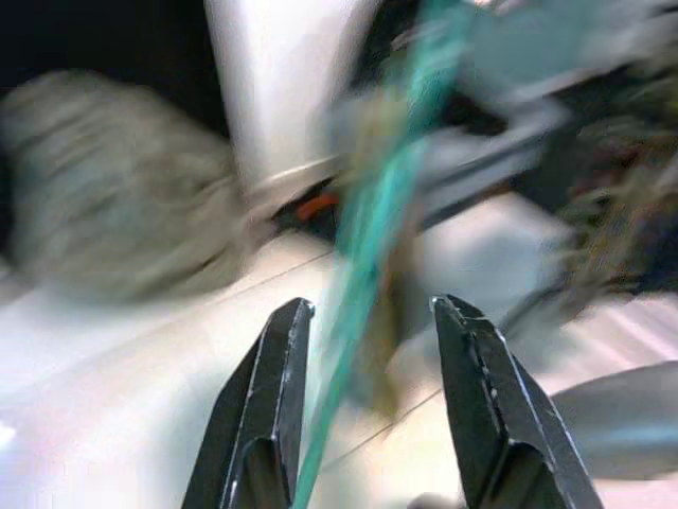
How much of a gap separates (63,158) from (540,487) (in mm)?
1085

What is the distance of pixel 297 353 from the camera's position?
9.1 centimetres

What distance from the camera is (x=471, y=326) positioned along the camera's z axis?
3.59 inches

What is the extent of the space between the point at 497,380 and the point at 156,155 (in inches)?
40.33

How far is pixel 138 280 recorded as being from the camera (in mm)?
993

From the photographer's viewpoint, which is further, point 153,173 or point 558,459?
point 153,173

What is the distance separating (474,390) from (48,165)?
1110 millimetres

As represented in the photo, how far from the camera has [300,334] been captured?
97mm

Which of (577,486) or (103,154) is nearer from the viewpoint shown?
(577,486)

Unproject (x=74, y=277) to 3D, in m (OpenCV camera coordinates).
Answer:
(-0.636, 0.066, 0.974)

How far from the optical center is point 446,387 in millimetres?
99

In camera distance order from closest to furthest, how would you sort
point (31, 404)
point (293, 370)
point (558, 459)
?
point (558, 459) < point (293, 370) < point (31, 404)

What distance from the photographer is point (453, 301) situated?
106 mm

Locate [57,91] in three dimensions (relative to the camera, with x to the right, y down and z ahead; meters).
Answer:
(-0.659, -0.352, 0.953)

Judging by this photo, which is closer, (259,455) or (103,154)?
(259,455)

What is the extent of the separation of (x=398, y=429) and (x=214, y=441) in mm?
945

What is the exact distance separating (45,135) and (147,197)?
0.247 meters

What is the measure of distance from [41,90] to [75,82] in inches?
2.89

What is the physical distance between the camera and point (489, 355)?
0.269 ft

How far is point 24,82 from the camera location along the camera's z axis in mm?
943

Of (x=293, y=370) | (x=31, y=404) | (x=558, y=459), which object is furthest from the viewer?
(x=31, y=404)

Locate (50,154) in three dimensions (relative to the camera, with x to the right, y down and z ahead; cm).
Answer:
(-64.5, -20.2, 90.8)

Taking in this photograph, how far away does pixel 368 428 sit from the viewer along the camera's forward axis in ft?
3.054
